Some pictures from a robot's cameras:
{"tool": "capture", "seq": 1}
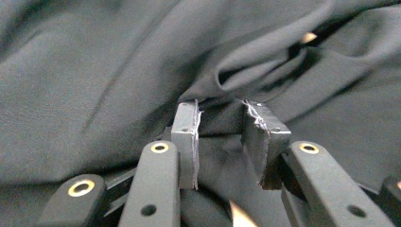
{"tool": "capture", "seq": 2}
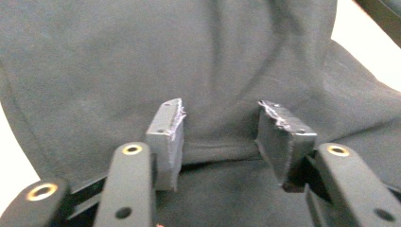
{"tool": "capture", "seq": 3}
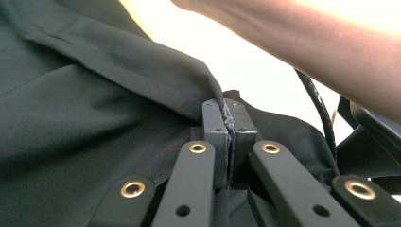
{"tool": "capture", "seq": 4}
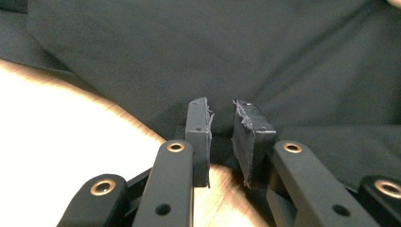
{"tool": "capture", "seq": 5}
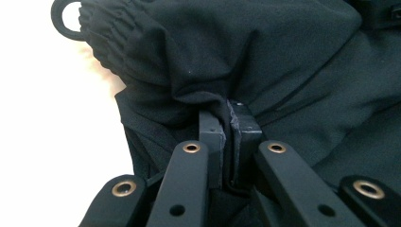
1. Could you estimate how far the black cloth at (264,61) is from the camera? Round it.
about 0.10 m
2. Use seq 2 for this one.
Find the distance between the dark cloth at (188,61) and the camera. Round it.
about 0.14 m
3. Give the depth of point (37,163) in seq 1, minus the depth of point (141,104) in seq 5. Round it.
-0.03 m
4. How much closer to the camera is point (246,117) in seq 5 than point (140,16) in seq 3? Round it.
0.16 m
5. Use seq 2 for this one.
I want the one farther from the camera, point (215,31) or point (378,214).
point (215,31)
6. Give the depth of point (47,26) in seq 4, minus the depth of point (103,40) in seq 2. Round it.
-0.03 m
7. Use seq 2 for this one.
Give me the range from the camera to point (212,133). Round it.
about 0.12 m
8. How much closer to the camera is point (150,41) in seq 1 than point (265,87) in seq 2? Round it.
0.03 m
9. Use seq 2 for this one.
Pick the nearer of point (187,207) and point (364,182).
point (364,182)
